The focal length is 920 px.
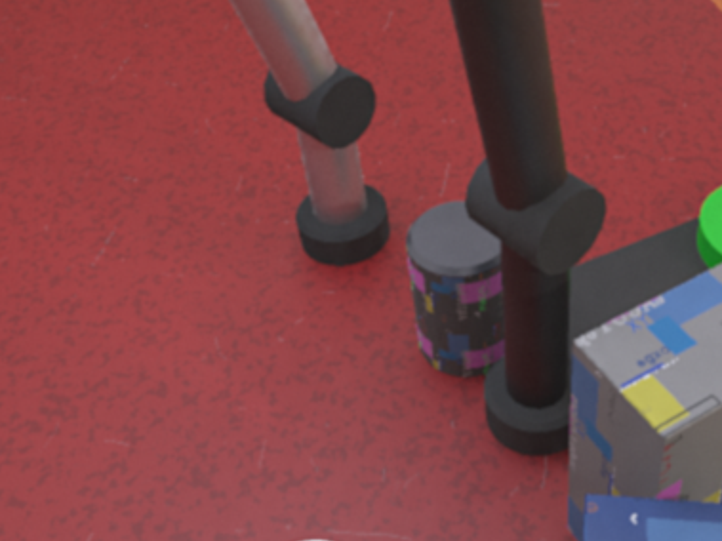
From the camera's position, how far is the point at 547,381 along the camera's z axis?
1.884ft

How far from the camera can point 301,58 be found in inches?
24.76

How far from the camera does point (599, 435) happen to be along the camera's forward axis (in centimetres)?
46.7

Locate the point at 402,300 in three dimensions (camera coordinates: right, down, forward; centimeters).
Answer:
(3.4, 2.2, 72.6)

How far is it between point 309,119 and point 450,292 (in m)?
0.166

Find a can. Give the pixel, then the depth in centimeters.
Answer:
(456,290), 59.6 centimeters

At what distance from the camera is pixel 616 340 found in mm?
444

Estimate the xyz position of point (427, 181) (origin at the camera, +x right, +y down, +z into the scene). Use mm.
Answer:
(61, -81, 827)

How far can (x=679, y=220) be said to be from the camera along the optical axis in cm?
74.9

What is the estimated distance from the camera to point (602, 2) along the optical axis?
40.09 inches

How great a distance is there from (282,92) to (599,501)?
371 millimetres

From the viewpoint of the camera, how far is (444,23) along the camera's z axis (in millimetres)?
1025

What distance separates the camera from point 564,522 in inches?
22.56
